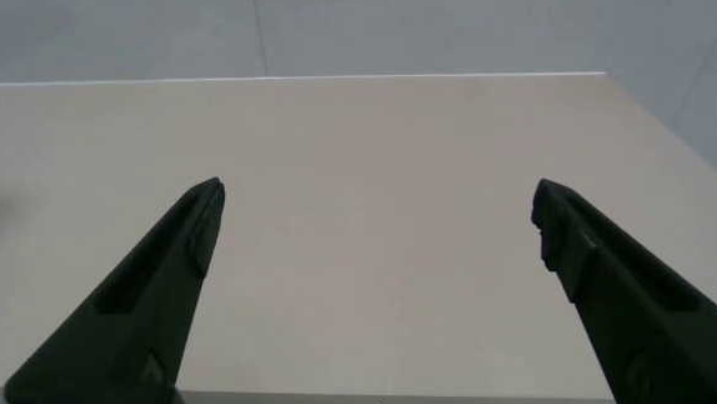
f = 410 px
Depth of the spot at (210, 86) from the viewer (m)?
0.683 meters
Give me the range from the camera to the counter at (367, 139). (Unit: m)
0.554 meters
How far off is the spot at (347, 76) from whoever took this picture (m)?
0.688 meters
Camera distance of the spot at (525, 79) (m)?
0.664 meters
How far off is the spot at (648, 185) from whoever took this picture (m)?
0.473 meters
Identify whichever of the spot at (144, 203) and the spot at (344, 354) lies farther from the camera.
the spot at (144, 203)
